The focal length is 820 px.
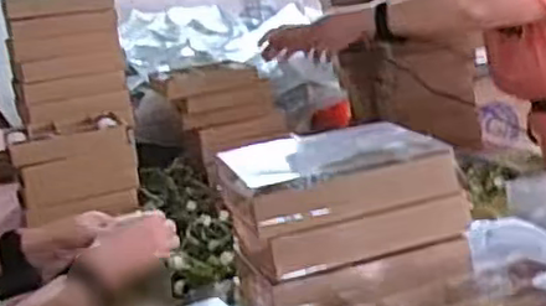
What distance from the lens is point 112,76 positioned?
1837 millimetres

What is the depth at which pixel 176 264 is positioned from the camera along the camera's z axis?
1.429m

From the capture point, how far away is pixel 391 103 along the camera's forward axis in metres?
2.143

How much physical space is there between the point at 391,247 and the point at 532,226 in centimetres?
51.2

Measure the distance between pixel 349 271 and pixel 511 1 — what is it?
3.168ft

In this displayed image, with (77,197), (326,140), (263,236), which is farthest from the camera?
(77,197)

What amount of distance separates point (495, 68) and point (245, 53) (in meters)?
1.286

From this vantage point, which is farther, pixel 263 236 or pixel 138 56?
pixel 138 56

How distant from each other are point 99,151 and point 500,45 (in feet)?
2.929

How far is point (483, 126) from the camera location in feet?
7.247

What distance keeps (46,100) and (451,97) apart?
100.4 cm

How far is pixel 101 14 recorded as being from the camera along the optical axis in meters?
1.819

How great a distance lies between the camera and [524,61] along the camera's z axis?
1.747 meters

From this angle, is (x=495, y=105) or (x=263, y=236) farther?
(x=495, y=105)

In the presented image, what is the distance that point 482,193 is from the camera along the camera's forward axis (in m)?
1.637

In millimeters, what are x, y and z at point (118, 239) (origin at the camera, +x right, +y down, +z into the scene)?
(-208, 117, 1107)

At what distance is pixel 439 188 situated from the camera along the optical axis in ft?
2.721

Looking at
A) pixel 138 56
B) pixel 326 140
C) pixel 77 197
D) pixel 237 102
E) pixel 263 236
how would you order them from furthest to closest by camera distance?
pixel 138 56
pixel 237 102
pixel 77 197
pixel 326 140
pixel 263 236

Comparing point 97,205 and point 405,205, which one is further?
point 97,205

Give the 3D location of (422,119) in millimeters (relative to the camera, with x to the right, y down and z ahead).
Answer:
(387, -87, 2117)

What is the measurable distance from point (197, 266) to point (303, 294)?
60.7 centimetres

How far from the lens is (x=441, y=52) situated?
2083mm

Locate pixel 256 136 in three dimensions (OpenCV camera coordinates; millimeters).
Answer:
(-41, -40, 2028)
